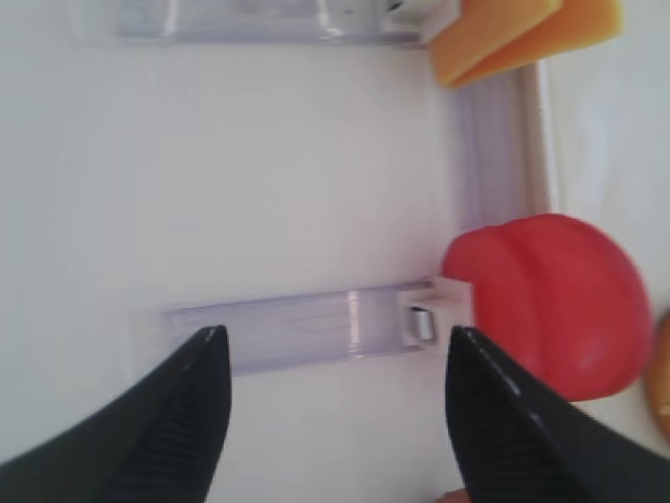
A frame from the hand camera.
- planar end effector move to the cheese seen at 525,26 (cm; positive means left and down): [-6.5, -7.0]
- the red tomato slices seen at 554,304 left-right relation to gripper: right
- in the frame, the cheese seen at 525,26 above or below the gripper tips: above
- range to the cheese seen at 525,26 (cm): 18.0
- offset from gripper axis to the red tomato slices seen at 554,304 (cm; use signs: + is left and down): [-8.4, 3.0]
